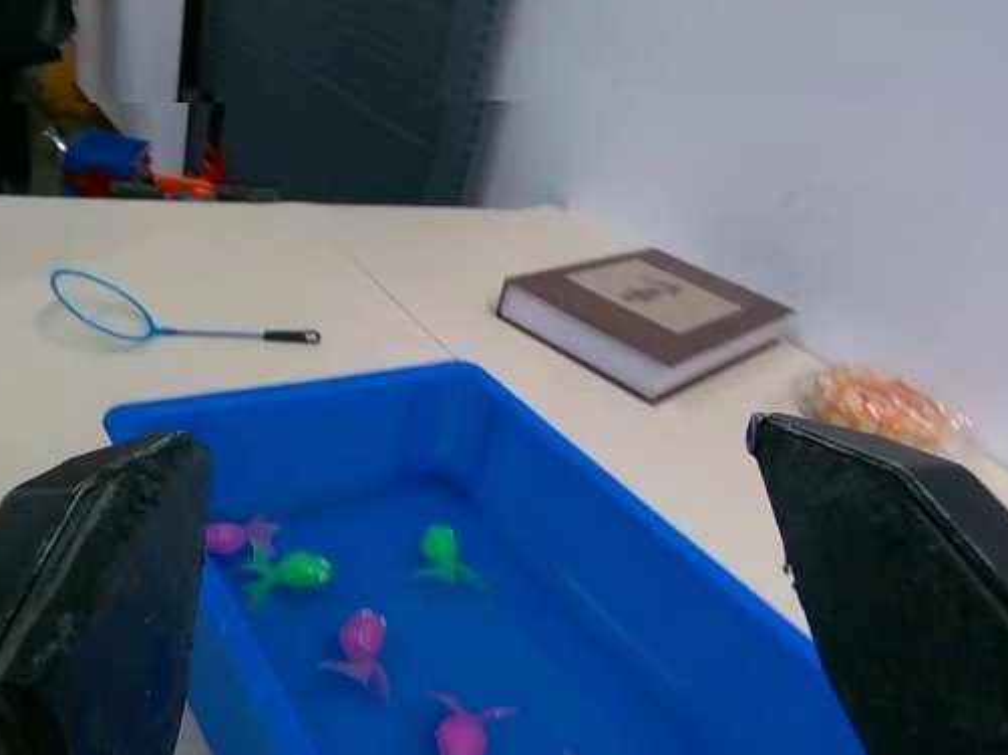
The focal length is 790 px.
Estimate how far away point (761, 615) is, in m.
0.289
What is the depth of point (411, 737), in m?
0.283
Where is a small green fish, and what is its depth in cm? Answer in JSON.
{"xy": [304, 570], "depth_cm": 32.6}
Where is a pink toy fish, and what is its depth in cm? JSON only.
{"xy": [363, 635], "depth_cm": 30.8}
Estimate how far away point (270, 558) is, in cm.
34.0
